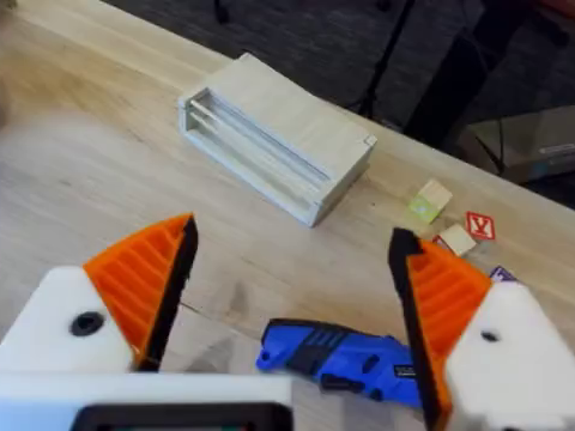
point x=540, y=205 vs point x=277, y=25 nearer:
point x=540, y=205
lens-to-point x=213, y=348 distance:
0.375 m
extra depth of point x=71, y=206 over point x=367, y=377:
0.077 m
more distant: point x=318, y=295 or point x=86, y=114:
point x=86, y=114
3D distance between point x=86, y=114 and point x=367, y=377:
0.397 m
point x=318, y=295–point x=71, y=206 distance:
0.252 m
